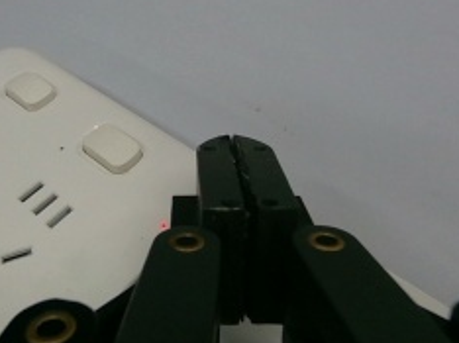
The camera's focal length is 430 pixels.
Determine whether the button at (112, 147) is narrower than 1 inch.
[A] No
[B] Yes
[B]
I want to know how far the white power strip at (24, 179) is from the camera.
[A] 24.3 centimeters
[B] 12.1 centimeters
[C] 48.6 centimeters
[B]
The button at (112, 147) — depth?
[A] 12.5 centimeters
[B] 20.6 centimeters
[A]
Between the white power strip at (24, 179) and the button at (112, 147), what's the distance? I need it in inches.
1.0 inches.
